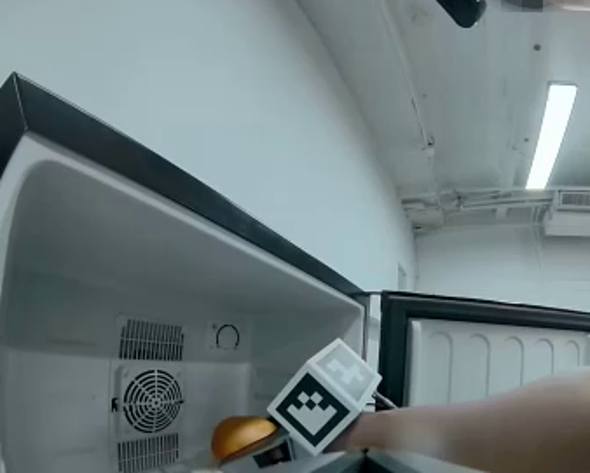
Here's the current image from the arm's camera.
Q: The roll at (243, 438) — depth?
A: 0.244 meters.
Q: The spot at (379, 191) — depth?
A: 2.501 meters.
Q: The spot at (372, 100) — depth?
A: 2.126 meters.
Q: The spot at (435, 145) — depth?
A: 2.435 meters.
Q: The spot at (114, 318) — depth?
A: 0.282 meters.
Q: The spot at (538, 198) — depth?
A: 2.293 meters.
